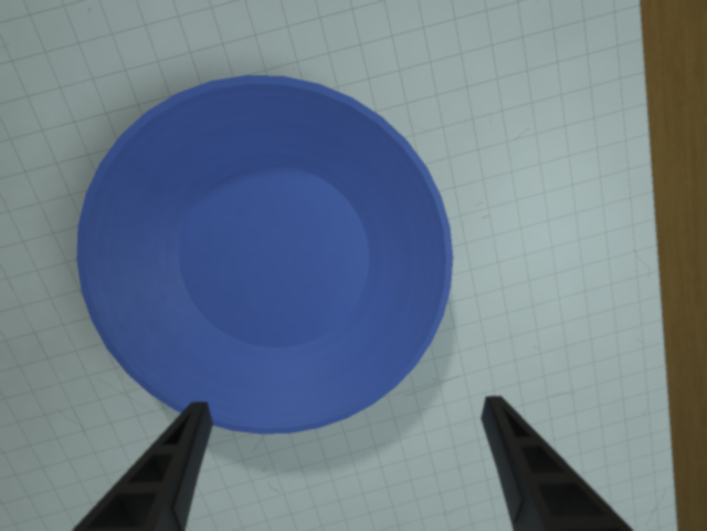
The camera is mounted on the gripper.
**Question:** The spot at (639,372) and the plate at (264,253): which one is nearer to the camera?
**Answer:** The plate at (264,253)

**Question:** Which one's nearer, the spot at (604,25) or the spot at (414,518)?
**Answer:** The spot at (604,25)

**Question:** Distance of the spot at (404,167) from the lens?
**Answer:** About 181 millimeters

**Question:** If I'm looking through this camera, how far away is the spot at (120,321)?
**Answer:** About 189 millimeters

**Question:** distance from camera to the spot at (223,227)?
**Answer:** About 198 millimeters

**Question:** Estimate the distance from the camera to the spot at (262,58).
**Answer:** About 186 millimeters

**Question:** Give me the direct distance from the spot at (404,167) to the plate at (264,253).
**Answer:** About 73 millimeters

